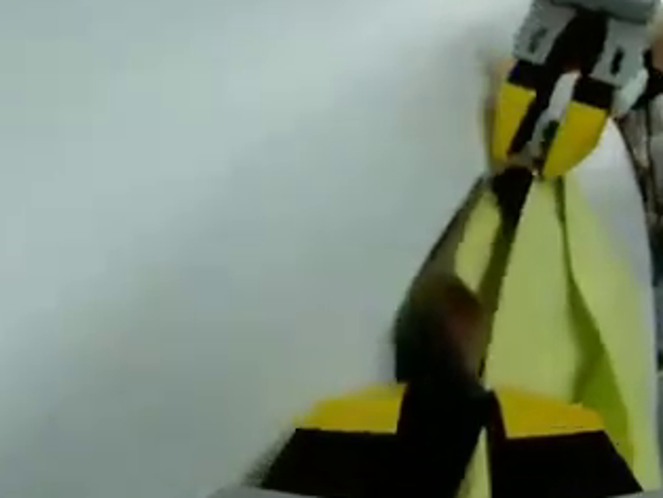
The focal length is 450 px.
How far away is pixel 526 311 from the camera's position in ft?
0.543

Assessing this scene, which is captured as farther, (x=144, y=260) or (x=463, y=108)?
(x=463, y=108)

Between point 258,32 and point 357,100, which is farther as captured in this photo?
point 357,100

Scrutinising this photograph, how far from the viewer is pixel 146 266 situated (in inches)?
3.62

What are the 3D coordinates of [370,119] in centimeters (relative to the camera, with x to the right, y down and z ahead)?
(1.4, -4.8, 16.1)

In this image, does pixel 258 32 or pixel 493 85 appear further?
pixel 493 85

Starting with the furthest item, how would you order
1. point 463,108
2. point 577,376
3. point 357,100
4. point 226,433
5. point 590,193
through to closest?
point 590,193, point 463,108, point 577,376, point 357,100, point 226,433

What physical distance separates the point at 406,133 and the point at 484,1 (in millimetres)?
235

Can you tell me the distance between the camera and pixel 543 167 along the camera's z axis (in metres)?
0.205

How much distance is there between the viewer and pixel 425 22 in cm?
22.2

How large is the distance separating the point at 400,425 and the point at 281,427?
0.028 m

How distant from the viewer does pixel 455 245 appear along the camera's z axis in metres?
0.158

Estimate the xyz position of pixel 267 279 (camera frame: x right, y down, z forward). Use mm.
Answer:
(-16, 8, 112)

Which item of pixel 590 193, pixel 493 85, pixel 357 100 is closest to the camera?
pixel 357 100

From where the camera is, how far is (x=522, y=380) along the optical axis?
151 millimetres

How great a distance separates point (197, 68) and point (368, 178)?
68mm

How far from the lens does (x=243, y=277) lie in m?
0.108

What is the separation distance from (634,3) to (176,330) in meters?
0.269

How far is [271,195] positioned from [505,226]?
113 mm

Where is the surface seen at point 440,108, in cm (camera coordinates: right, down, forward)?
(5.0, -6.7, 20.1)

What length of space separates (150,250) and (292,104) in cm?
6.7

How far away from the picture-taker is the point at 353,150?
5.88 inches

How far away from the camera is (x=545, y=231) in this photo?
0.656 feet
